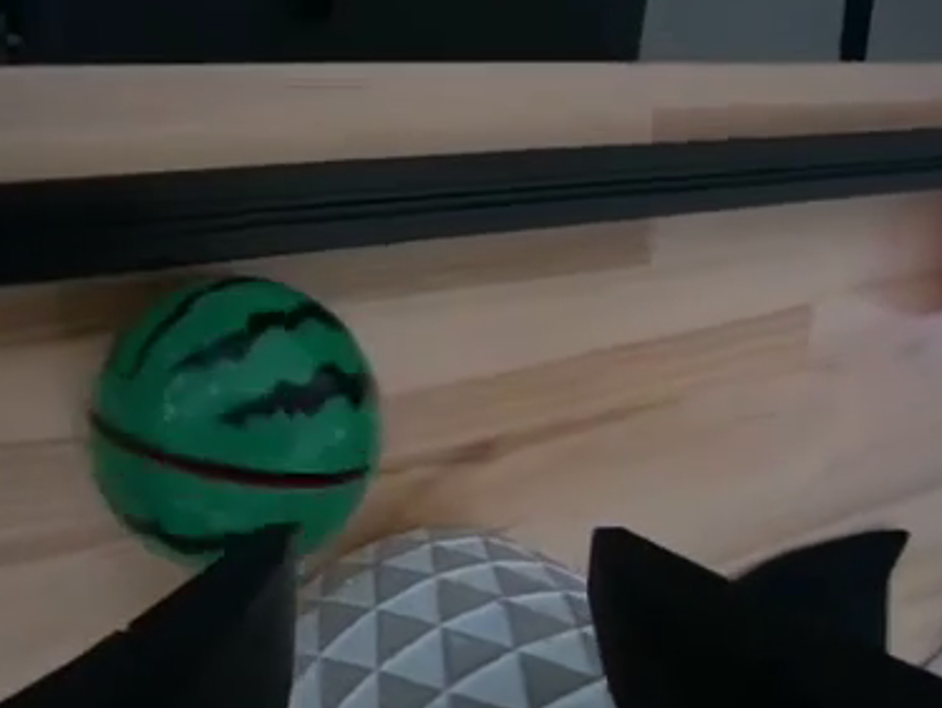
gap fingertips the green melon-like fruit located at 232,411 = 7 cm
